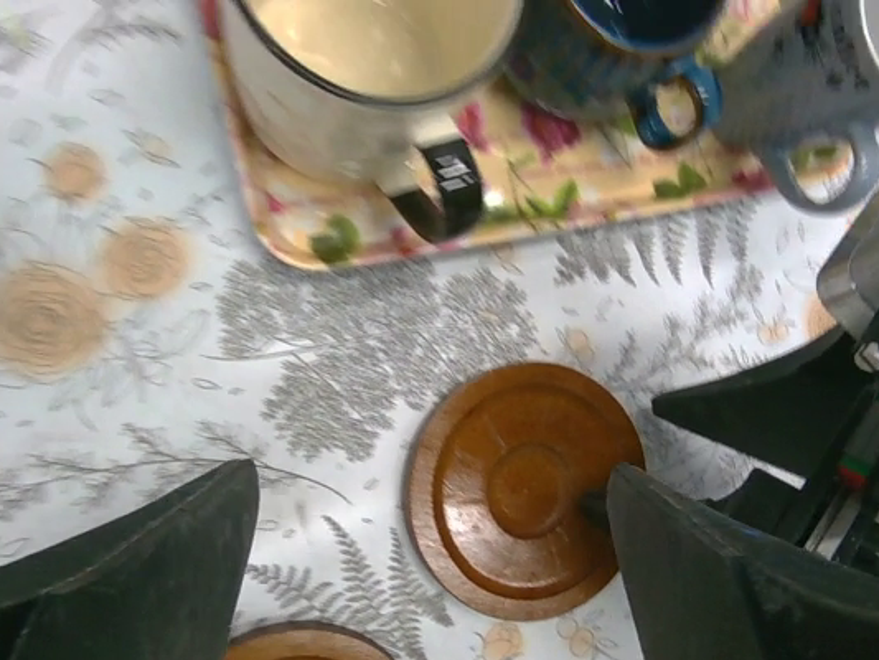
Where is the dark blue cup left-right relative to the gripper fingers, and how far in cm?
right: 5.4 cm
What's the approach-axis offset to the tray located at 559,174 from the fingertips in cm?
17.9 cm
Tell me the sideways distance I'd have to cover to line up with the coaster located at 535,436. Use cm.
right: 4.2 cm
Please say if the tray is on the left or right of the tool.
right
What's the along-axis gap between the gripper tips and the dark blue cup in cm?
15.8 cm
